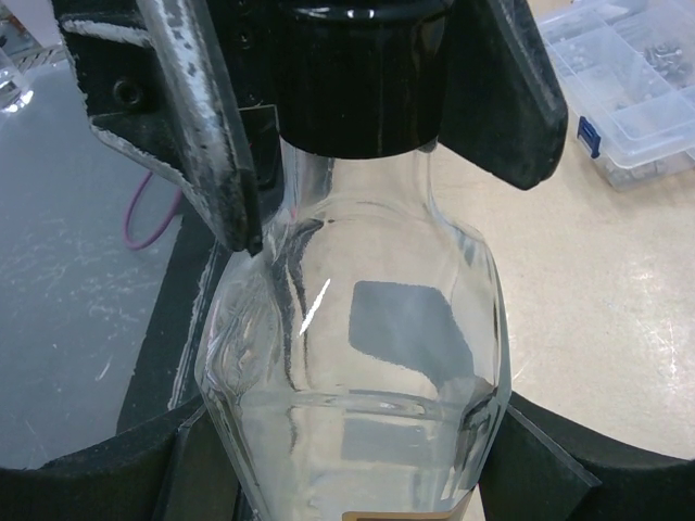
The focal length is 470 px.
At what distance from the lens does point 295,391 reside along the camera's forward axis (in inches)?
3.49

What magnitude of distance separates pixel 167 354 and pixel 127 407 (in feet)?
0.166

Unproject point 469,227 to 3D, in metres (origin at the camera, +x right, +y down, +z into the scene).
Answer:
(0.100, -0.027, 0.383)

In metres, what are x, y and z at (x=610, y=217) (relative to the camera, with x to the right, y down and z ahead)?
(0.202, -0.033, 0.353)

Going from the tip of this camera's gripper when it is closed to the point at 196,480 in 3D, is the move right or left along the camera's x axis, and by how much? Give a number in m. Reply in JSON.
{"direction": "left", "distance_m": 0.032}

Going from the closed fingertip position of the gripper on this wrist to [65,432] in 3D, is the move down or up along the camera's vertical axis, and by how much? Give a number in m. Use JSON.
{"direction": "down", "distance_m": 0.103}

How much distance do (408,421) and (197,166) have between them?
0.060m

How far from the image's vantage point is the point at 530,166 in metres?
0.078

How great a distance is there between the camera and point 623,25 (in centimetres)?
42.1

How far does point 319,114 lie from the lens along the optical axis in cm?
7.6

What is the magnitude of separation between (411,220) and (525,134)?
0.025 metres

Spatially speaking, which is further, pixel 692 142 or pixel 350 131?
pixel 692 142

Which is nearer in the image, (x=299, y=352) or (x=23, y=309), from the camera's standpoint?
(x=299, y=352)

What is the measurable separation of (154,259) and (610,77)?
17.47 inches

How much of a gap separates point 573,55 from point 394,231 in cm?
40.6

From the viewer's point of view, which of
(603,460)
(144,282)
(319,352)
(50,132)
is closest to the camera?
(603,460)

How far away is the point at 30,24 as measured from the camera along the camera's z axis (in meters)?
0.845

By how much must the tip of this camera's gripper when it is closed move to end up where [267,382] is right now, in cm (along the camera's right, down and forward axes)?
(-1.8, -1.5, -5.6)

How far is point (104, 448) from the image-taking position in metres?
0.081

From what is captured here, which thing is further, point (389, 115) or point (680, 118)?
point (680, 118)

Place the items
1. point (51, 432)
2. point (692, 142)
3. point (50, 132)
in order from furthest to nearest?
point (50, 132) → point (51, 432) → point (692, 142)

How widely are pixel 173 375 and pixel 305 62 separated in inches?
14.40

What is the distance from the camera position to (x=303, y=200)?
0.290ft

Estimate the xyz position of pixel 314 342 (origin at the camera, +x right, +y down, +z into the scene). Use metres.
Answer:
(-0.006, 0.015, 0.088)

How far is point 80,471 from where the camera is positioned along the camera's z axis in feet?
0.209

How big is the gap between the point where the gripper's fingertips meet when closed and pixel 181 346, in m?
0.295

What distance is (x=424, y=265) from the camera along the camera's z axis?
0.091 meters
